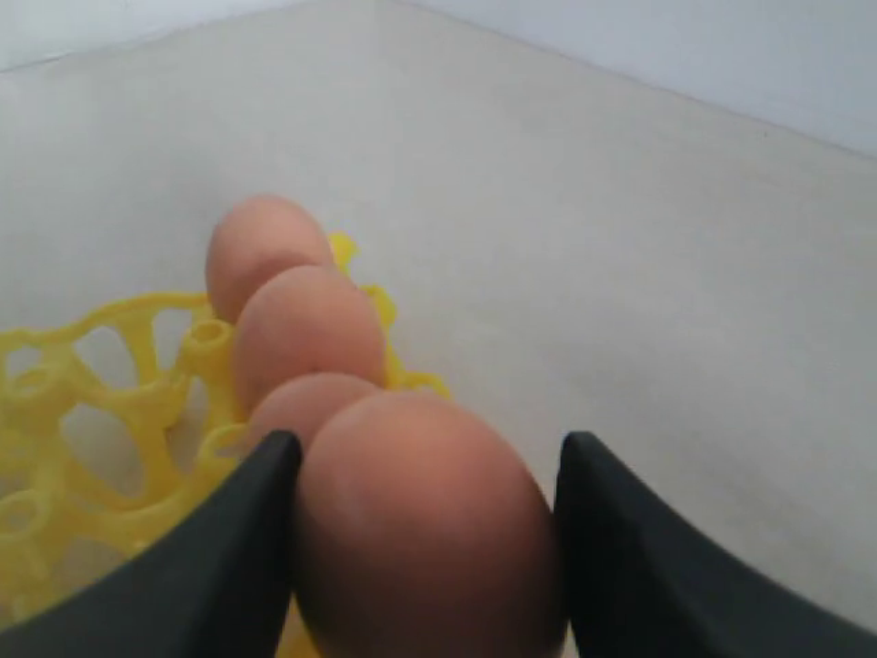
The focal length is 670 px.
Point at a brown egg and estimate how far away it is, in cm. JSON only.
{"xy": [428, 544], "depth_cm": 9.0}
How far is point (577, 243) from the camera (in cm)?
30.7
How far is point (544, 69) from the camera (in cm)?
49.4
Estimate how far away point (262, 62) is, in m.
0.555
